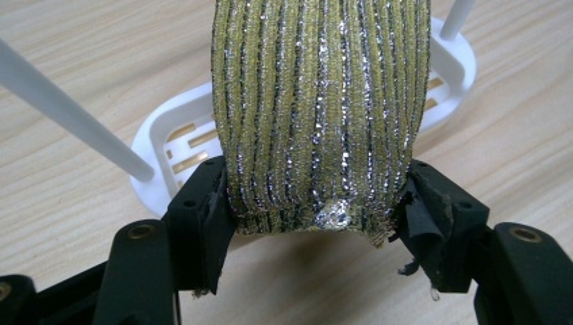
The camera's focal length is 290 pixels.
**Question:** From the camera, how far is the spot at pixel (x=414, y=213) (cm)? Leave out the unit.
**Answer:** 8.3

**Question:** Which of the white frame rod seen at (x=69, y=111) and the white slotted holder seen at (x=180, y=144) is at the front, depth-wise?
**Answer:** white frame rod

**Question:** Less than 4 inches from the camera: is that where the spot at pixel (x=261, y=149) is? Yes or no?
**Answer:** Yes

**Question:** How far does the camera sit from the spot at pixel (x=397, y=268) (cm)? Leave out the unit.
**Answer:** 12.5

